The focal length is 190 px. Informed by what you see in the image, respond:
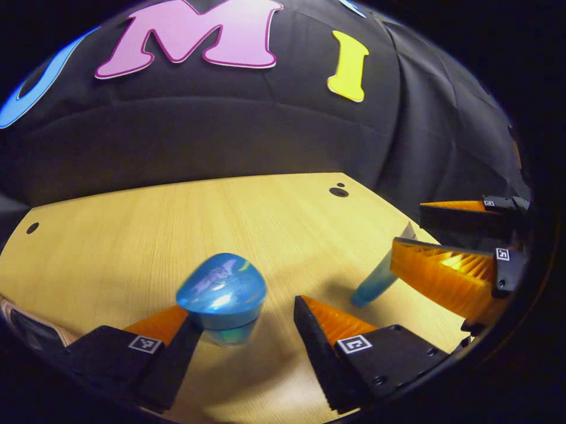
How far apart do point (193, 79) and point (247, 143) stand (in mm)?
213

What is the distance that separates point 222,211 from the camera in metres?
0.341

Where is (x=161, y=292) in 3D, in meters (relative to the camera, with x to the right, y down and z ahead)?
(-0.143, 0.112, 0.177)

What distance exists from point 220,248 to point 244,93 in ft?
1.133

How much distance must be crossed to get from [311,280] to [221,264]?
0.550 feet

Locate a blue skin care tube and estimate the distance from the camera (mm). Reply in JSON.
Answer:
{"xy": [222, 292], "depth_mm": 94}

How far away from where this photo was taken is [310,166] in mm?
542

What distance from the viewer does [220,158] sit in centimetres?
40.1

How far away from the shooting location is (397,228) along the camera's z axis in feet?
1.267

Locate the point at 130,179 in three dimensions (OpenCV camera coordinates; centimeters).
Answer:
(-34.8, -9.1, 33.3)

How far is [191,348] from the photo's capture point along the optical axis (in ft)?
0.261

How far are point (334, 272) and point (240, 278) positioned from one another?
194 mm

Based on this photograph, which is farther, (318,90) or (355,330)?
(318,90)

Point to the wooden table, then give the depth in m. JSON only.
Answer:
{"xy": [170, 229], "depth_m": 0.273}

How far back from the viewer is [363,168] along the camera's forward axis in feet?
2.069

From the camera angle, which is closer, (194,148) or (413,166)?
(194,148)

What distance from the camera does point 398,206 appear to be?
0.709m

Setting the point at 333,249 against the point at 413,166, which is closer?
the point at 333,249

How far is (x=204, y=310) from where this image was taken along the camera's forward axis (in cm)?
8.7
